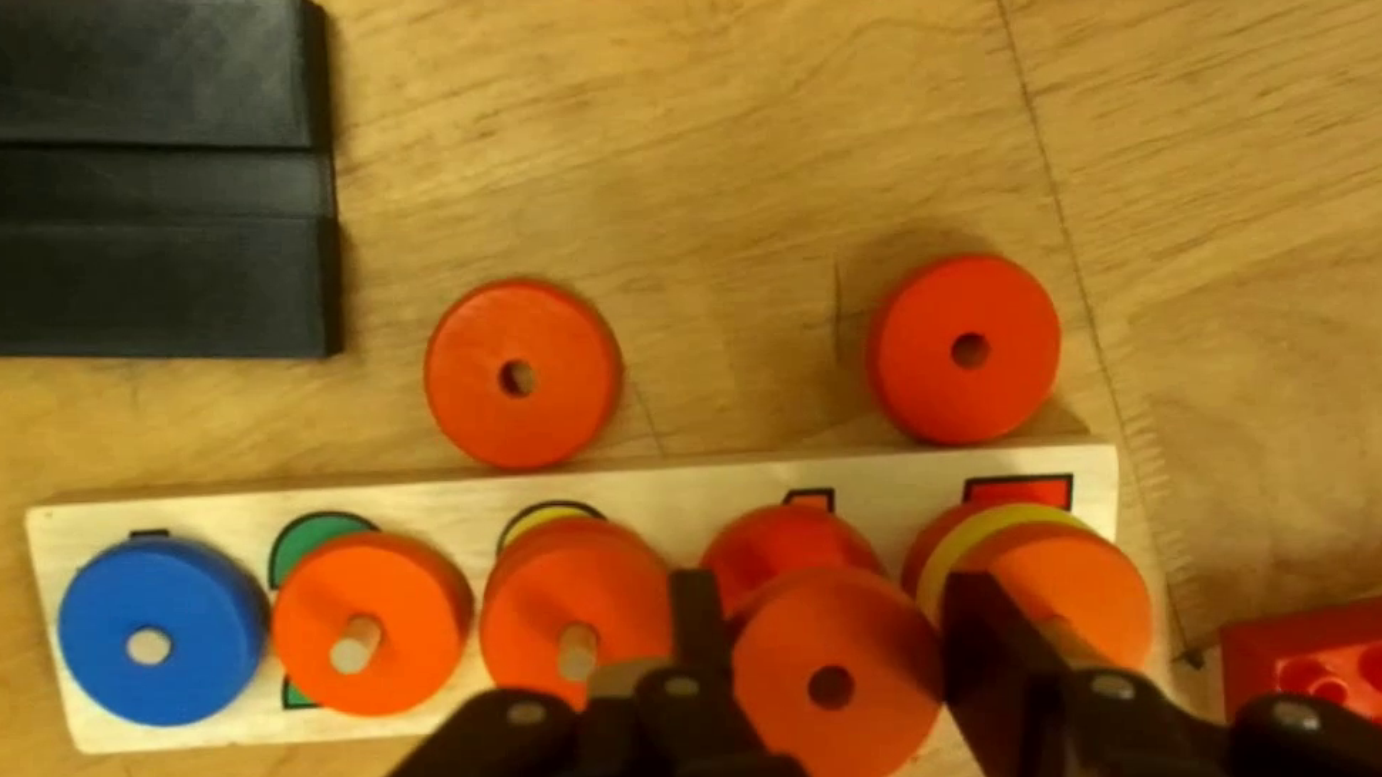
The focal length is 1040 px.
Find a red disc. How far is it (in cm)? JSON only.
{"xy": [962, 350], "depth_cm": 20.1}
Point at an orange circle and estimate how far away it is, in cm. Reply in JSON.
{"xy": [520, 322], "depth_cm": 19.4}
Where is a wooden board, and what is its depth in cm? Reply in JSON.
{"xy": [678, 500], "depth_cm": 20.2}
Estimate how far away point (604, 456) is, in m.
0.21
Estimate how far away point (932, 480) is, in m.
0.20
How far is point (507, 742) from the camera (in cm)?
11.2
